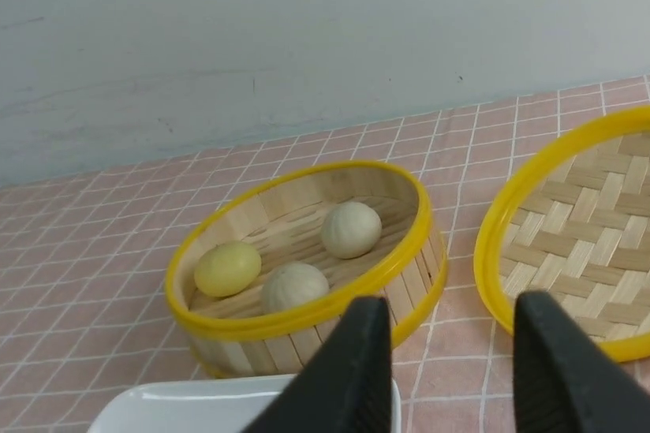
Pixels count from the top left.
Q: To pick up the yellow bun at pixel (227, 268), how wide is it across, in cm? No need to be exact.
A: 5
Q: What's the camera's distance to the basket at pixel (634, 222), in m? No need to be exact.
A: 0.54
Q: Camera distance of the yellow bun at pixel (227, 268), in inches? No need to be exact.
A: 23
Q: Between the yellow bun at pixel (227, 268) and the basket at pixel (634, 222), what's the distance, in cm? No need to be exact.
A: 33
